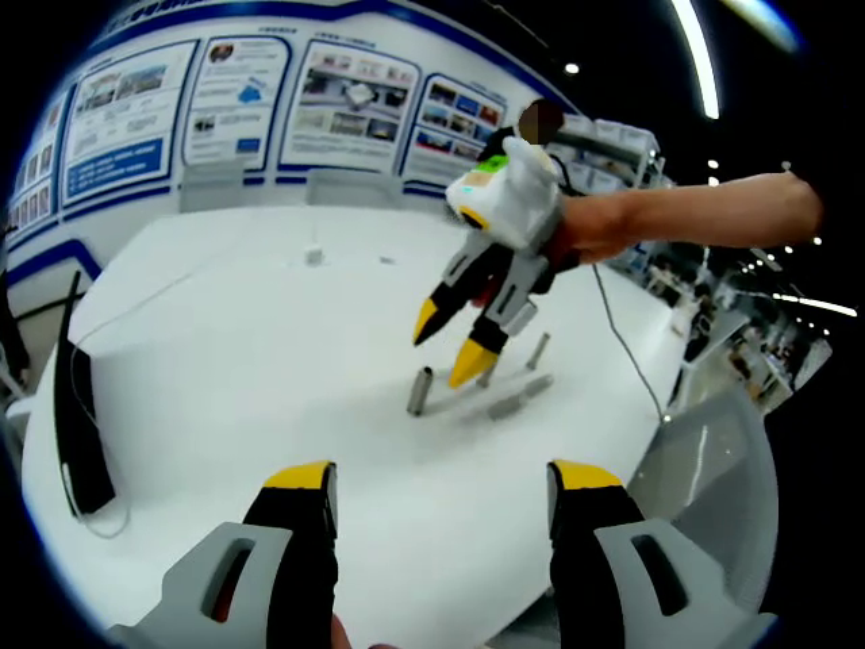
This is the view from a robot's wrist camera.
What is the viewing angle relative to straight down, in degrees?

roughly 60 degrees

